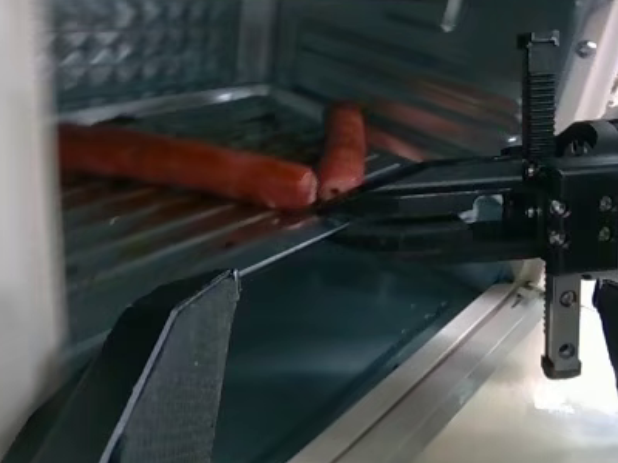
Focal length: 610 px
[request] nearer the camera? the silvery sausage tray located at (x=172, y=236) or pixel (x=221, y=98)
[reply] silvery sausage tray located at (x=172, y=236)
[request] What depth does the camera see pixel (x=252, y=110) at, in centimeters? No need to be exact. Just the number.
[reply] 43
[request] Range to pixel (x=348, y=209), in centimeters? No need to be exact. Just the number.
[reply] 24
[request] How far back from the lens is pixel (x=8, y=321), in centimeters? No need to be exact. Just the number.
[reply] 9
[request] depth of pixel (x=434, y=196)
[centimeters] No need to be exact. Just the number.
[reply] 21
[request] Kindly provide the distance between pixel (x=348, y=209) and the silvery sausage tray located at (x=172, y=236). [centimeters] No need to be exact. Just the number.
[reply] 8
